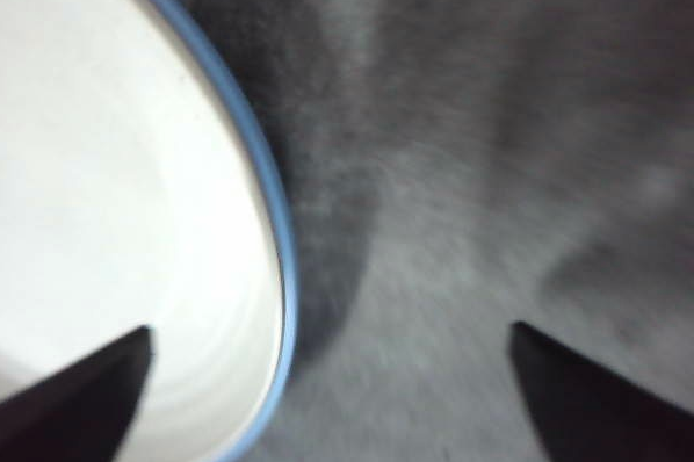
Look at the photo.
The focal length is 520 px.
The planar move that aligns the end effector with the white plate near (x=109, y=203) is 8.0 cm to the left and 0.8 cm up.
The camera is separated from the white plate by 18.7 cm.
